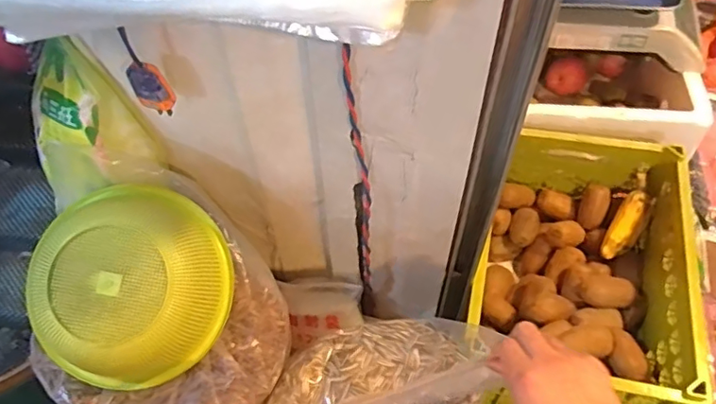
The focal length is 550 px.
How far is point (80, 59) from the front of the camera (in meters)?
0.54

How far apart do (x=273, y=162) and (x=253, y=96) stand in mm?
117

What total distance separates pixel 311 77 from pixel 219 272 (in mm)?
230

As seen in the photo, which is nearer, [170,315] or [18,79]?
[170,315]

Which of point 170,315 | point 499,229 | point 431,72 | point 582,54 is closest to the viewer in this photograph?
point 431,72

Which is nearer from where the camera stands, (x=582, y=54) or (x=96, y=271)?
(x=96, y=271)

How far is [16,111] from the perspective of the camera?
0.80 m

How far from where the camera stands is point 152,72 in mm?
500

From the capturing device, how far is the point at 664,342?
78.9 centimetres

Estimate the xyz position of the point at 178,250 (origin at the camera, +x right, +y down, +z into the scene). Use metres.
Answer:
(-0.179, 0.048, 0.535)

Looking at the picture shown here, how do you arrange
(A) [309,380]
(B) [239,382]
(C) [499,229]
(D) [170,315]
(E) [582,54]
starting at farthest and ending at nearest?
(E) [582,54], (C) [499,229], (A) [309,380], (B) [239,382], (D) [170,315]

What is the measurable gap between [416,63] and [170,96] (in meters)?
0.24

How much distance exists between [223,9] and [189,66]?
25.4 centimetres

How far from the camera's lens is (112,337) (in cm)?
51.0

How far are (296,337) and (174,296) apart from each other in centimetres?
33.6

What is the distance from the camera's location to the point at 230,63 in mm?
537

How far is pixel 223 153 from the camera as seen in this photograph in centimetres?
65.2

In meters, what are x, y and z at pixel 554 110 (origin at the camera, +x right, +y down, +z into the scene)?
(0.334, -0.156, 0.949)

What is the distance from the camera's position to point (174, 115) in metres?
0.60

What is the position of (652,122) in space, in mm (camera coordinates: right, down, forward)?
(475, -128, 905)

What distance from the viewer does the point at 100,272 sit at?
514 mm

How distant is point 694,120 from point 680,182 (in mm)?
126

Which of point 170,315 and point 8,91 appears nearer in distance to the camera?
point 170,315
